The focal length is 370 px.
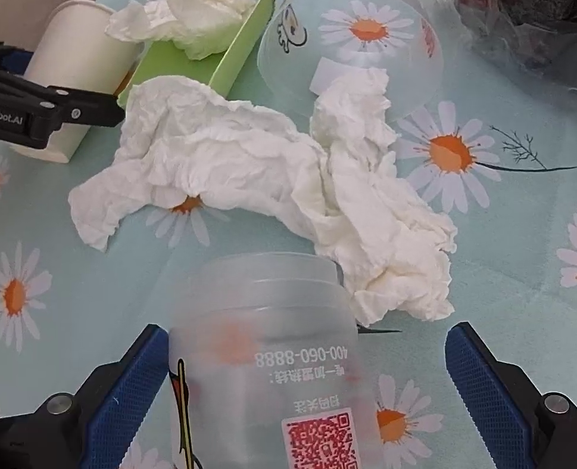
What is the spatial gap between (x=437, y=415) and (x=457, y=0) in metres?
0.205

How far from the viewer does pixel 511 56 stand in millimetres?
153

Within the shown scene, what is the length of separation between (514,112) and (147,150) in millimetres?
194

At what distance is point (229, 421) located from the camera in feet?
0.270

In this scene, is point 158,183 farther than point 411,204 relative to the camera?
Yes

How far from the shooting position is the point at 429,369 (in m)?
0.136

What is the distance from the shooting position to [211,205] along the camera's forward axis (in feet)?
0.492

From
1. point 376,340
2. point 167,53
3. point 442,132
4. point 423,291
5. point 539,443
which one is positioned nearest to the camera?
point 539,443

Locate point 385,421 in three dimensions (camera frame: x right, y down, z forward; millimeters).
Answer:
(39, 77, 133)

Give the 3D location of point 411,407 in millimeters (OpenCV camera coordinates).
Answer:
(50, 71, 133)

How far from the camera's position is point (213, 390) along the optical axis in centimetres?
8.7

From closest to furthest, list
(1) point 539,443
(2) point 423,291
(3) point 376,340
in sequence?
1. (1) point 539,443
2. (2) point 423,291
3. (3) point 376,340

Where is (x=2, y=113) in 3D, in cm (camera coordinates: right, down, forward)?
(-12.7, -5.2, 11.9)

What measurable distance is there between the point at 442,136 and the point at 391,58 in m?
0.059

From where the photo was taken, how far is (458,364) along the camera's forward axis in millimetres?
100

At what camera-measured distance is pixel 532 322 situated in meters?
0.134

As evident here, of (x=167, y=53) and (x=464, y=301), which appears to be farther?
(x=167, y=53)

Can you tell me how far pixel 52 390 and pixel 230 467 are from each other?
0.142m

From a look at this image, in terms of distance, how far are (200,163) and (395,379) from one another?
4.66 inches

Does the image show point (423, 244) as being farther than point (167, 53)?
No

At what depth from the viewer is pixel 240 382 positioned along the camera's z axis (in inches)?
3.41

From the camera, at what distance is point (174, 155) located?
14.9 centimetres

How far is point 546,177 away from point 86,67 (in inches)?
10.25
